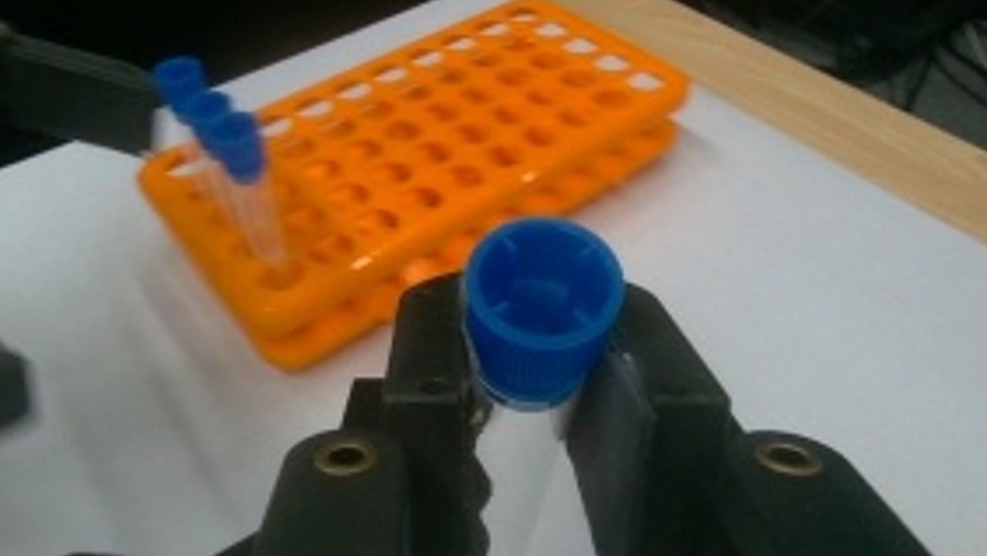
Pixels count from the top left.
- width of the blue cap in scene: 1.6 cm
